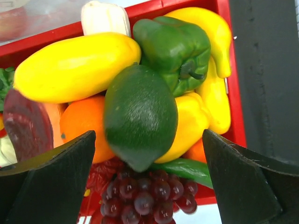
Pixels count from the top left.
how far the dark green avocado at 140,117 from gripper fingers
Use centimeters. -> around 1.9 cm
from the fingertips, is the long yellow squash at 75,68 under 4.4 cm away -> no
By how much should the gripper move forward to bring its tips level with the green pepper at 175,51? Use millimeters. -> around 66 mm
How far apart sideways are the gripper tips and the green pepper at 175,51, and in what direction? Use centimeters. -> right: 2.4 cm
